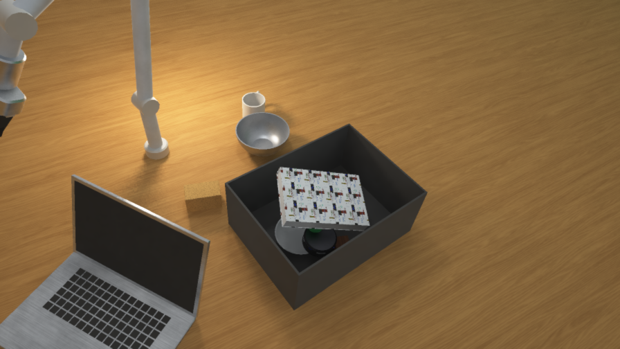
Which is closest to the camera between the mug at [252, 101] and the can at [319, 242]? The can sits closer.
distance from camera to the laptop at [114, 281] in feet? I'd say 3.4 ft.
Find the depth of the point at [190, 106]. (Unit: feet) About 4.8 ft from the camera.
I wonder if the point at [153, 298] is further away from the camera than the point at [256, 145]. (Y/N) N
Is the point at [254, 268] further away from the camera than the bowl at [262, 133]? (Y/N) N
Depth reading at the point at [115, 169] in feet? Roughly 4.1 ft from the viewpoint.
